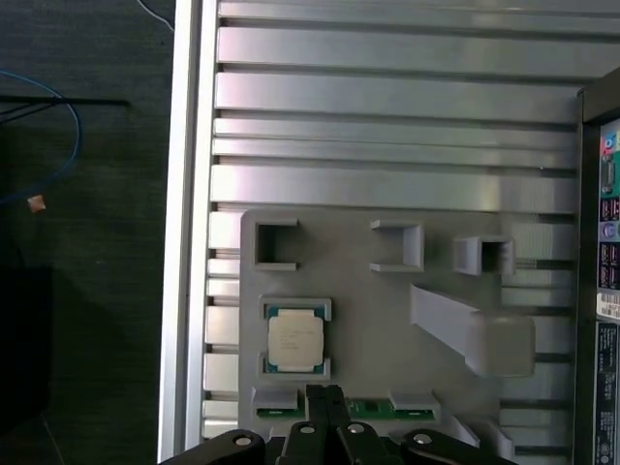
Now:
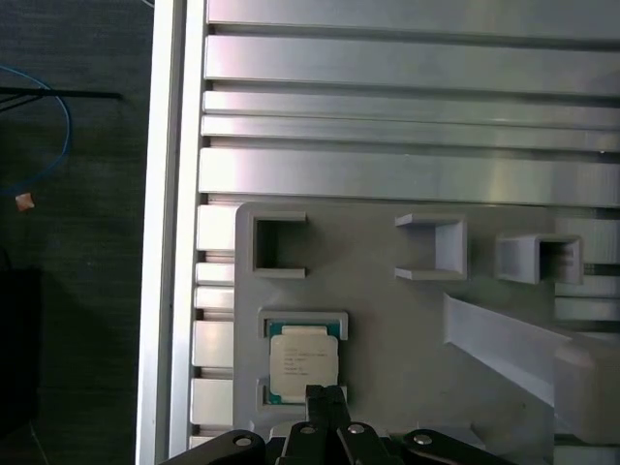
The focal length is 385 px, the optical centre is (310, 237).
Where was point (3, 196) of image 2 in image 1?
[16, 198]
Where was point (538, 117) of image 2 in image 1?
[489, 139]
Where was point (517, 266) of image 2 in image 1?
[466, 262]
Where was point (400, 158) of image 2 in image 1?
[375, 173]
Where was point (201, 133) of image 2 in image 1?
[212, 152]
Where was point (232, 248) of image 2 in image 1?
[237, 247]
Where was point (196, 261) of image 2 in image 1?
[208, 257]
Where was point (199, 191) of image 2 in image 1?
[210, 200]
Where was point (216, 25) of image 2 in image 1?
[224, 64]
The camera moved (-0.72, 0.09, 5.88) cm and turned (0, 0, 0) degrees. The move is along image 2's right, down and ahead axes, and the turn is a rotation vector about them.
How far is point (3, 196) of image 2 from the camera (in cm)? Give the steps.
Same point in image 1: (16, 198)
Lens distortion: small
Corrected for the turn = (16, 198) rotated by (0, 0, 0) degrees = (16, 198)
Parallax in x = 16 - 3 = 13 px
Pixels from centre = 16 - 310 = -294 px
Depth = (focal length × move right - pixels from centre × move ahead) / parallax = (385 × (-0.72) - (-294) × 5.88) / 13 = (-277.2 - (-1728.72)) / 13 = 1451.52 / 13 = 111.7 cm
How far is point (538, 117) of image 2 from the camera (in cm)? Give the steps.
Same point in image 1: (489, 139)
Lens distortion: small
Corrected for the turn = (489, 139) rotated by (0, 0, 0) degrees = (489, 139)
Parallax in x = 489 - 538 = -49 px
Pixels from centre = 489 - 310 = 179 px
Depth = (focal length × move right - pixels from centre × move ahead) / parallax = (385 × (-0.72) - 179 × 5.88) / (-49) = (-277.2 - 1052.52) / (-49) = -1329.72 / (-49) = 27.1 cm
